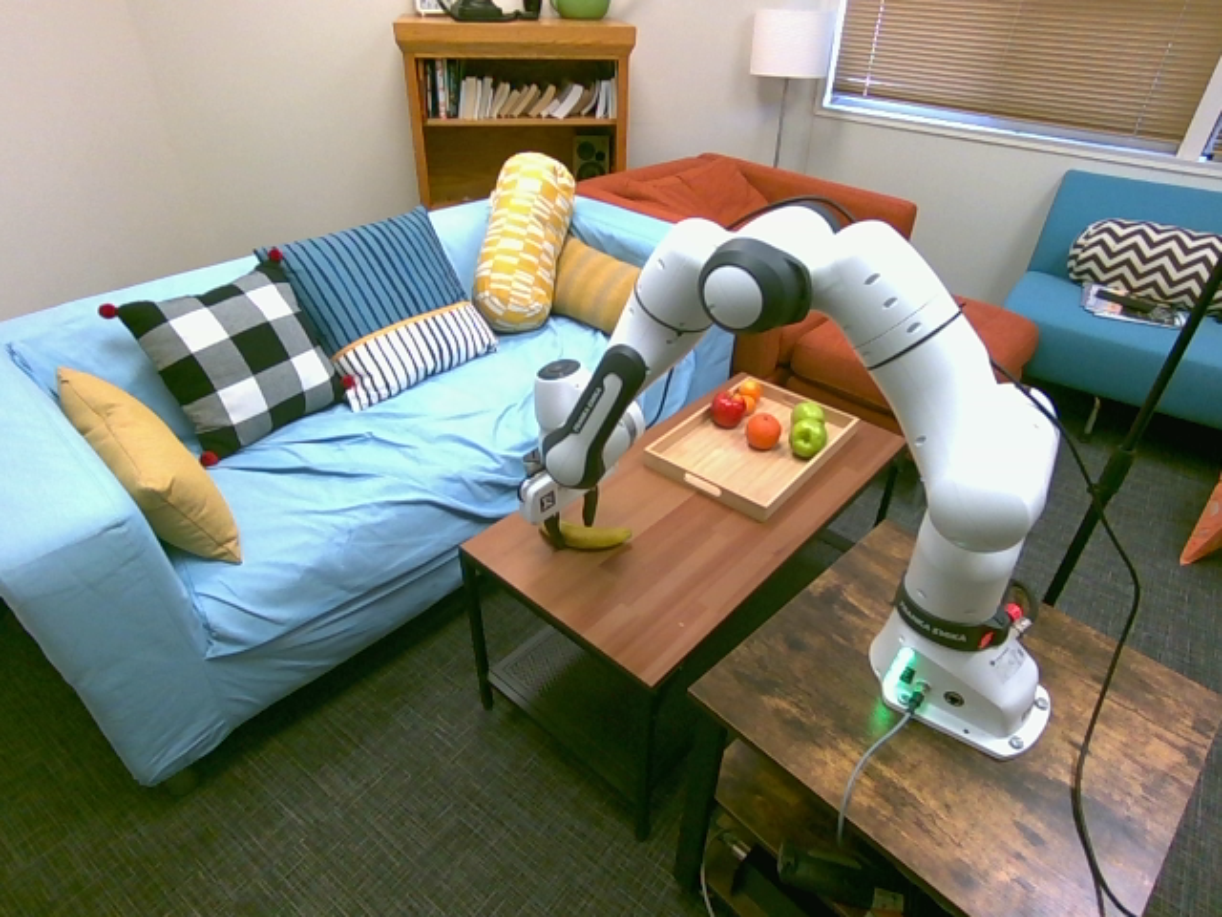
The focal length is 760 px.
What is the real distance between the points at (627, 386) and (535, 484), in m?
0.304
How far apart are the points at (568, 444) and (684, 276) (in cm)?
29.4
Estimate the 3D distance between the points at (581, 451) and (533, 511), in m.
0.210
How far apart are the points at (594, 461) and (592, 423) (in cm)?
5.9
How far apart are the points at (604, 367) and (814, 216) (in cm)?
31.4
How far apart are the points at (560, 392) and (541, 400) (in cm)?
3.6
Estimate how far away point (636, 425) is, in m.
1.141
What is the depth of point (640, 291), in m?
0.961
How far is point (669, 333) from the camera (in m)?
0.956
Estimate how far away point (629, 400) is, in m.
0.994
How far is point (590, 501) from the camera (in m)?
1.336
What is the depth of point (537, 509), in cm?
122.8
